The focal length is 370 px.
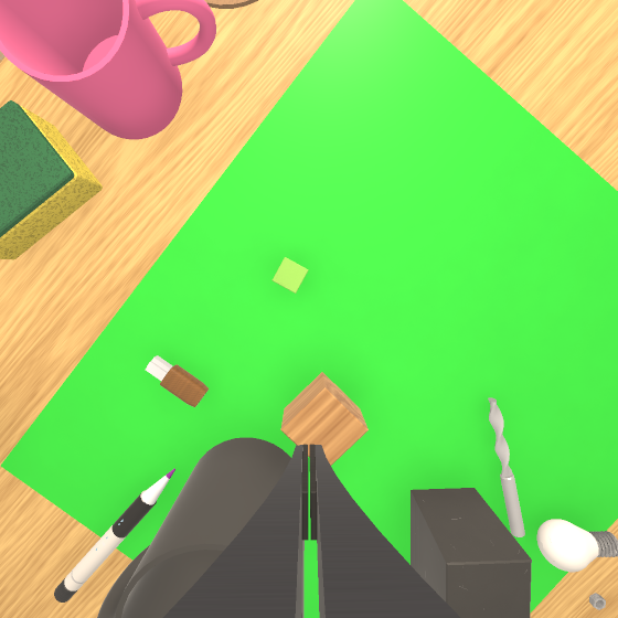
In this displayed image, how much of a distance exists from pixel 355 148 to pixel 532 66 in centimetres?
14.0

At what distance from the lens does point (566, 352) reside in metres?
0.282

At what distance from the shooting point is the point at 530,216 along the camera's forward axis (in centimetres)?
27.2

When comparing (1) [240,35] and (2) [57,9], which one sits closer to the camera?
(2) [57,9]

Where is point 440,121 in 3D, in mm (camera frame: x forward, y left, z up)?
(266, -95, 135)

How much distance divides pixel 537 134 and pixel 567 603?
1.232 ft

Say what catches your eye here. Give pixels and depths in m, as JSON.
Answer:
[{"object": "cube", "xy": [323, 418], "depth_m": 0.243}, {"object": "plug", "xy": [178, 381], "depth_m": 0.267}, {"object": "block", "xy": [290, 275], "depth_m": 0.256}, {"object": "mug", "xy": [198, 526], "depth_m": 0.185}, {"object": "marker", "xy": [110, 540], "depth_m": 0.278}]

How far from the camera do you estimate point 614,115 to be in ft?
0.883

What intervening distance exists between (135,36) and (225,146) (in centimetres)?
8.5

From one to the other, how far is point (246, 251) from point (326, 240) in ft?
0.195

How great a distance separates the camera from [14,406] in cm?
28.5

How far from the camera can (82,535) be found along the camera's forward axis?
0.969 feet

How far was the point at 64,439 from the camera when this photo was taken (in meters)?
0.285

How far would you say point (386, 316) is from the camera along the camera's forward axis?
0.913ft

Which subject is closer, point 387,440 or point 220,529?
point 220,529

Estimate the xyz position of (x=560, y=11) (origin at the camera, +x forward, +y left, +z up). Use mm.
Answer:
(262, -179, 212)

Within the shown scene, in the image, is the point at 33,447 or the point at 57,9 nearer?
the point at 57,9

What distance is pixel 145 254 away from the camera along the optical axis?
0.275m
